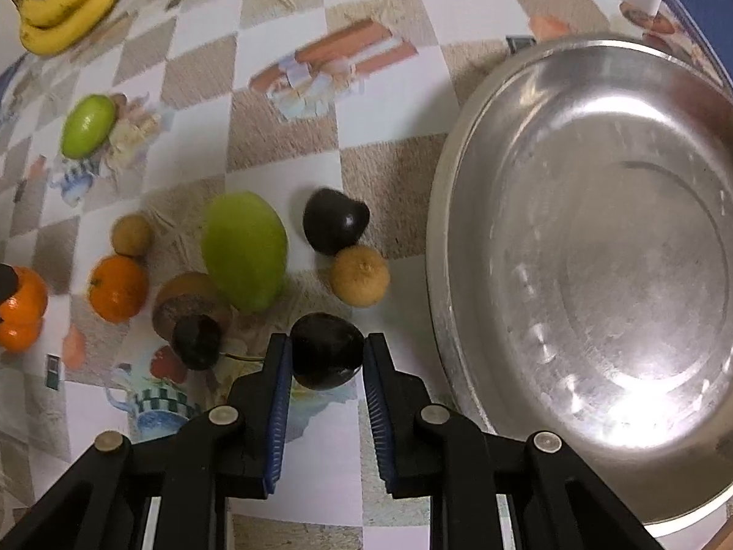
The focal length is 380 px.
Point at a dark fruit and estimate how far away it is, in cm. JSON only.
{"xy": [336, 218], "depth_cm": 15.6}
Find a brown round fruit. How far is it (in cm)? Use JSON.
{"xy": [132, 235], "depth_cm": 19.3}
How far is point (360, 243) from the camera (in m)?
0.173
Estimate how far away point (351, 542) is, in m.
0.132
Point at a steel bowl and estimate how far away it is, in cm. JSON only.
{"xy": [618, 271], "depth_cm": 13.3}
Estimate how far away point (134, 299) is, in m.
0.183
